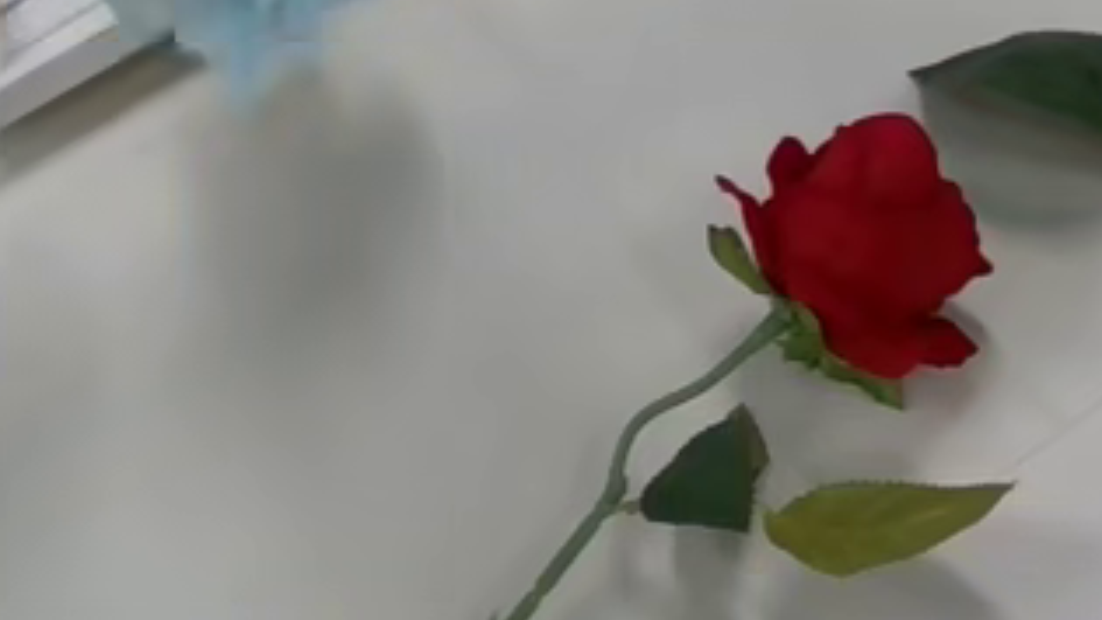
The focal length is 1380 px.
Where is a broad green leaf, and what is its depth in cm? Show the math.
Position in the image: (841, 523)
Endpoints: (767, 530), (963, 530)
Span in the image = 963 - 767 = 196 px
Actual span ≈ 5.6 cm
Distance from the camera = focal length · actual span / span in the image = 1380 · 5.6 / 196 = 39.4 cm
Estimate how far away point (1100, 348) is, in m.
0.443
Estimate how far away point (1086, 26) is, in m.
0.531
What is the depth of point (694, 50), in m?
0.588
